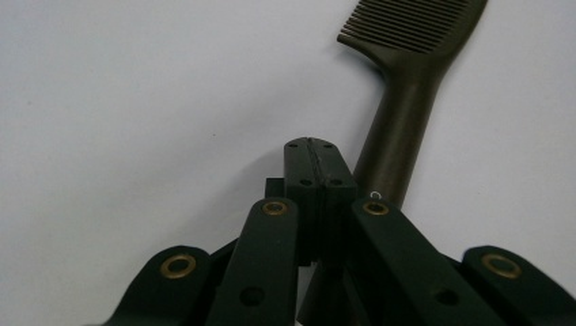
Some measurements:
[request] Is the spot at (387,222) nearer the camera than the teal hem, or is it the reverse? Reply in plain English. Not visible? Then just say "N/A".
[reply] N/A
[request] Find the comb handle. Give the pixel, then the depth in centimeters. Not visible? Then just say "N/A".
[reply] (400,114), 11.0 cm
